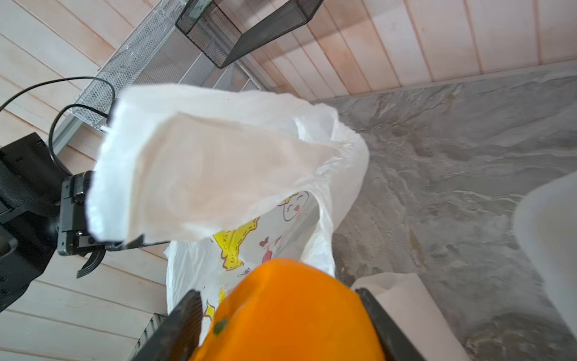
Comparing how far the point at (160, 351) and the point at (541, 146) are from the camera, the farther is the point at (541, 146).
Along the camera's viewing axis, the point at (511, 0) is 13.3in out.
The point at (444, 236) is at a depth of 13.0in.
Taking depth into account, the point at (511, 0) and the point at (332, 36) are 11.2in apart.
The point at (494, 324) lies at roughly 10.4in from the camera.
Seen from the camera, the point at (38, 65) lies at a depth of 19.4in.
The distance between the lens and the point at (332, 36) is 20.1in.
